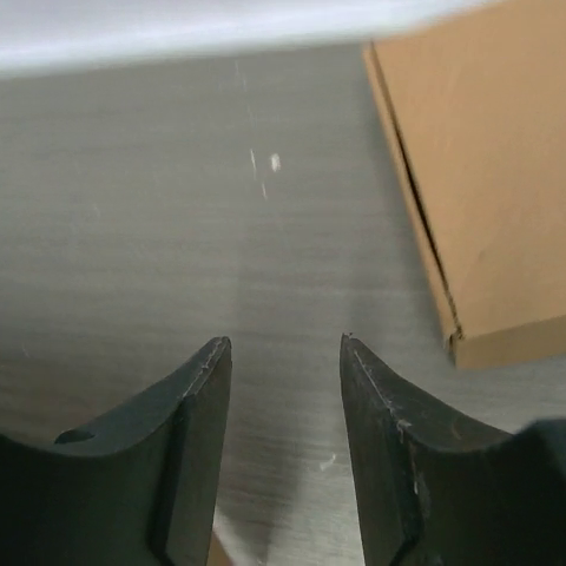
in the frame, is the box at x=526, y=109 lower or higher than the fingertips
The box at x=526, y=109 is higher in the frame.
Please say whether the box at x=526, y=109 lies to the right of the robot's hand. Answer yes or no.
Yes.
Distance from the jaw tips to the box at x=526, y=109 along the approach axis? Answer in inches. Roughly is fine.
Around 5 in forward.
